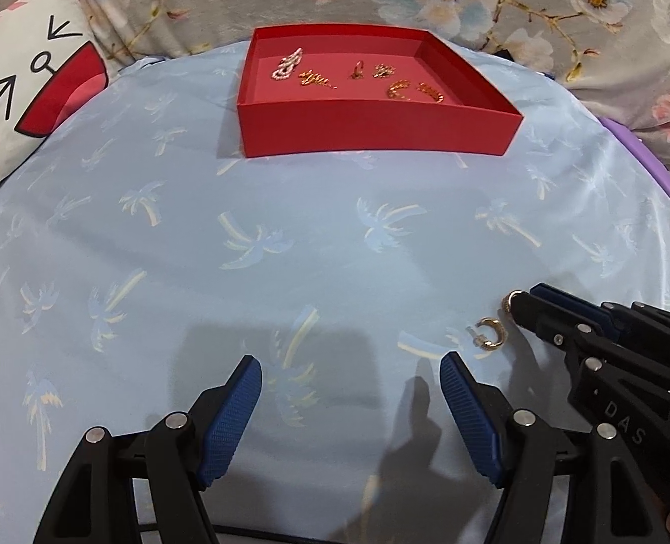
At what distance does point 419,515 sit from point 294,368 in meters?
0.09

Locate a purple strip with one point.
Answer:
[650,160]

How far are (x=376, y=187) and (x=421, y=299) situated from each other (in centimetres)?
9.0

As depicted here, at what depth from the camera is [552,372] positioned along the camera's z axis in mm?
130

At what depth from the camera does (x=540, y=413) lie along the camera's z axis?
0.383 ft

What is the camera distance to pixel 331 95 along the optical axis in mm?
283

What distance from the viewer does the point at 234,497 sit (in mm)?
95

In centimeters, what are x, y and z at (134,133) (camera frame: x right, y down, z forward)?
(-21.2, -14.5, 25.1)

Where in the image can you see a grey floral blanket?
(549, 0)

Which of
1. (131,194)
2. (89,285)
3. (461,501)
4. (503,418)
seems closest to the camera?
(503,418)

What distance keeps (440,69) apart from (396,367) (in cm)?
38.0

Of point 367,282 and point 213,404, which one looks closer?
point 213,404

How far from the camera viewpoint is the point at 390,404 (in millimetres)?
122

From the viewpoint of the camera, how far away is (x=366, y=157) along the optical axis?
227 mm

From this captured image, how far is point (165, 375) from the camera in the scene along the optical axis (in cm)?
12.3

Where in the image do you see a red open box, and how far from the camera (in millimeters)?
(374, 133), 219 millimeters

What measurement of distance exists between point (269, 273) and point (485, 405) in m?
0.12

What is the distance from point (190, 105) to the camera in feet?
0.90

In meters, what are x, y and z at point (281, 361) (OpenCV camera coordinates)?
(-0.024, 0.040, 0.132)

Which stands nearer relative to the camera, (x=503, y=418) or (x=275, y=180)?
(x=503, y=418)

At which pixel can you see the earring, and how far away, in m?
[506,304], 0.155 m
